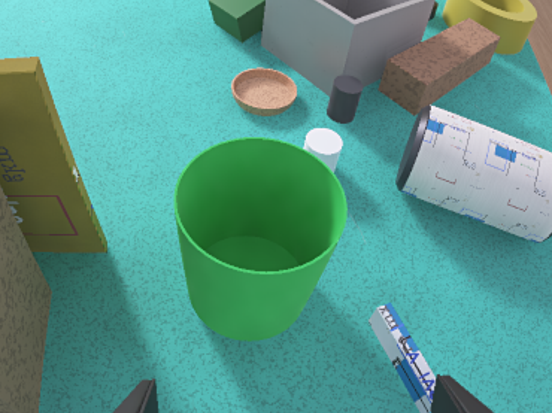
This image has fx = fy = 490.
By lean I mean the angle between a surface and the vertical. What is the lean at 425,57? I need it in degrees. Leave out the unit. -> 90
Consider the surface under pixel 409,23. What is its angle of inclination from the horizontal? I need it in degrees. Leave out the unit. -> 90
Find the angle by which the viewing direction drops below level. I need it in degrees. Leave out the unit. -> 51
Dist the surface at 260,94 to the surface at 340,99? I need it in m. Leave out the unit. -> 0.070
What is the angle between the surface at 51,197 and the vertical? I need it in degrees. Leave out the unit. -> 11
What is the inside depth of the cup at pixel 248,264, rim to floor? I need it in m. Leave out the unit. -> 0.083
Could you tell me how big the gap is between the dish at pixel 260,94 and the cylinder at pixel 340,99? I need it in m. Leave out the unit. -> 0.027
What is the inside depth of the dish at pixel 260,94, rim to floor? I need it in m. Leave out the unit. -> 0.008
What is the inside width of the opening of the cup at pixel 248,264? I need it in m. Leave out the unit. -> 0.079
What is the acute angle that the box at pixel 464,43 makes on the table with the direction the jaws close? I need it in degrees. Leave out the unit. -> 42
